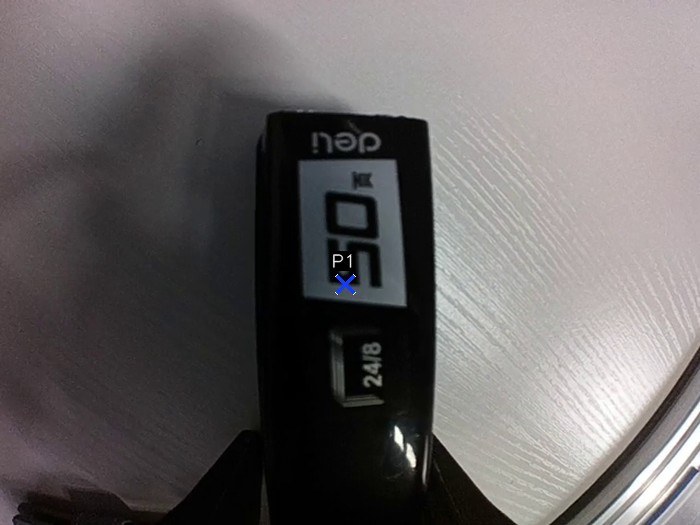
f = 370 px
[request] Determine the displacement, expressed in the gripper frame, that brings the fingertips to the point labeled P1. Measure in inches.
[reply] right 0.0 inches, up 2.2 inches, back 0.3 inches
